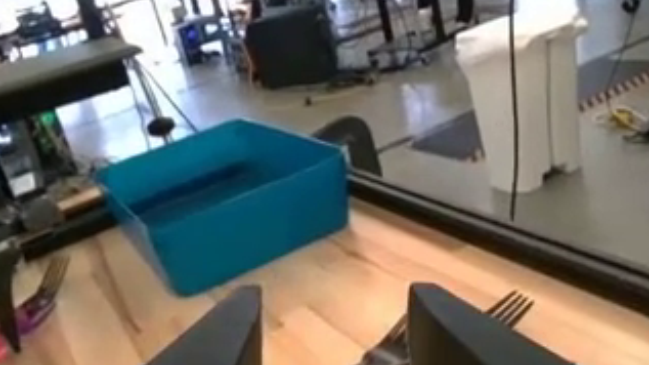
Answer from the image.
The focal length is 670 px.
Q1. What distance is the surface at (334, 62) from the camera at (m)?
A1. It's roughly 4.97 meters from the lens.

Q2. How much is the distance from the surface at (113, 322) to the surface at (209, 17) (m)?
A2. Close to 4.96 meters.

Q3. Estimate, in the real 3D scene, the distance from the surface at (428, 296) to the surface at (529, 70). Measure in m.
A3. They're about 2.49 meters apart.

Q4. Could you work out the distance between the surface at (582, 97) and the surface at (269, 58) (m)?
A4. approx 2.36 meters

